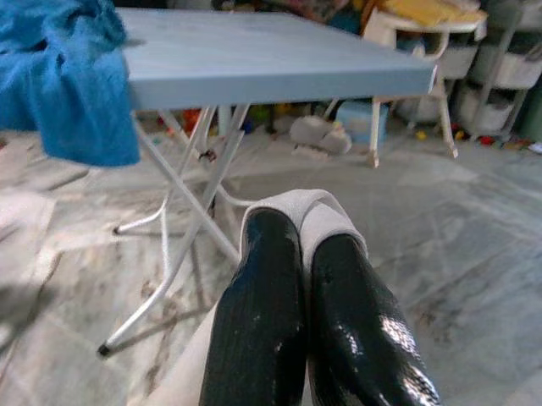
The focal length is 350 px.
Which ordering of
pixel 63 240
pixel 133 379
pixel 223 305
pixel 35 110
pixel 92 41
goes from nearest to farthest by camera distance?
pixel 223 305
pixel 35 110
pixel 92 41
pixel 133 379
pixel 63 240

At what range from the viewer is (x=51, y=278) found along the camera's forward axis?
108.2cm

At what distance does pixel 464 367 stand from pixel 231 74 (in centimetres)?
91.5

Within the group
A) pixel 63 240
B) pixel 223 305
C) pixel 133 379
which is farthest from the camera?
pixel 63 240

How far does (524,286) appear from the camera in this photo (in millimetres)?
1132

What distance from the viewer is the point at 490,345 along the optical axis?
37.09 inches

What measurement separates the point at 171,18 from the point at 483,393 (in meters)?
1.23

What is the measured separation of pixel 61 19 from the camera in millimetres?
503

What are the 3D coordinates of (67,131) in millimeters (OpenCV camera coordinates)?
(-235, -81, 388)

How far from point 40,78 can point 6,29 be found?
5.64 inches

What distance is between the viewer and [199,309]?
3.297 ft

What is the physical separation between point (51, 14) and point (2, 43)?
0.08 m

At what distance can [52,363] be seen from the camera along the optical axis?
867 millimetres

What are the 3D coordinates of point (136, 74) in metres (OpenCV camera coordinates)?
(-0.190, -0.179, 0.471)

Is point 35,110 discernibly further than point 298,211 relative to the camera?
Yes

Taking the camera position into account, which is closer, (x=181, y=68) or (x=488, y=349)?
(x=181, y=68)

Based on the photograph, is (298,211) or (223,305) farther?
(298,211)

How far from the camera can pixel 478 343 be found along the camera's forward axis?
0.94 meters

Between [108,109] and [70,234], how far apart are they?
1.04 meters

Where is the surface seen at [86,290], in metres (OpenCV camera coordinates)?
(-0.576, 0.270, 1.049)

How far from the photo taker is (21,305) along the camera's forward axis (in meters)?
1.00

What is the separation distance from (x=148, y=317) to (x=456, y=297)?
93.6cm

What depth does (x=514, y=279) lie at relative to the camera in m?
1.16
